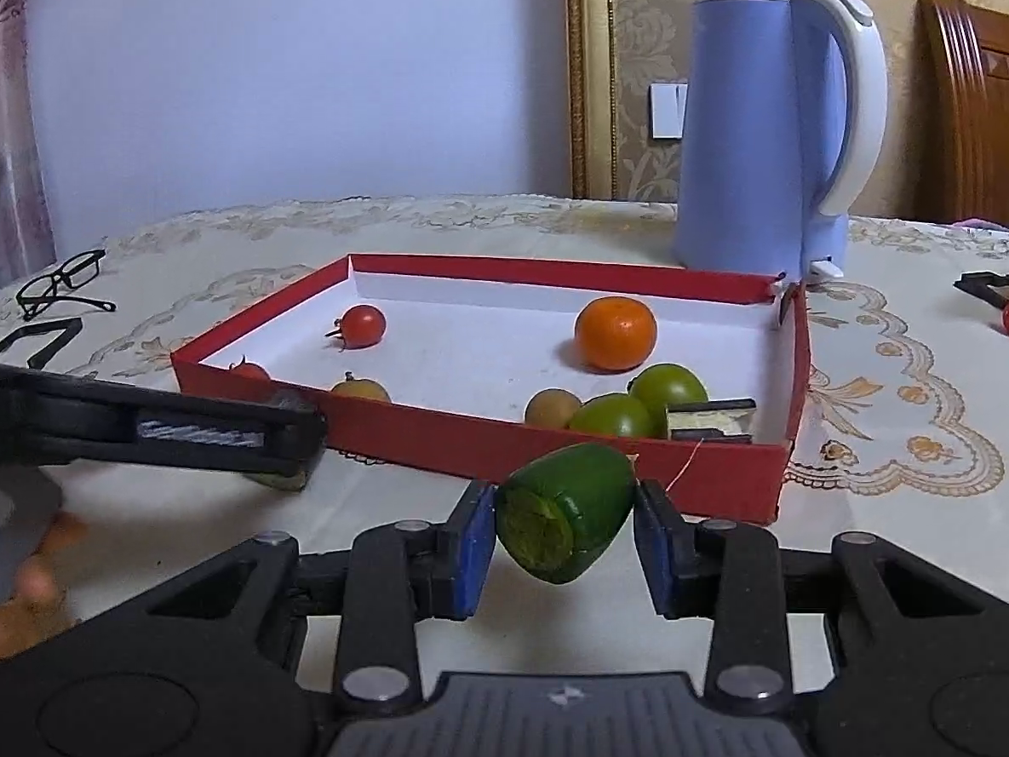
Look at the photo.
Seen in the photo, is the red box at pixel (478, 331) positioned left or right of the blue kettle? Left.
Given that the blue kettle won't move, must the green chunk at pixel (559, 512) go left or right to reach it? Right.
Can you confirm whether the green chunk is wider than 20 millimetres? Yes.
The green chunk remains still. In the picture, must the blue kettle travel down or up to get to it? Down.
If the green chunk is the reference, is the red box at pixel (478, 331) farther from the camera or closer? Farther.
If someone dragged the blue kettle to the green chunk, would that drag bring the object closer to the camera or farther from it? Closer.
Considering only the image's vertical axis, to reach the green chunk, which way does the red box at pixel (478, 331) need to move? Down.
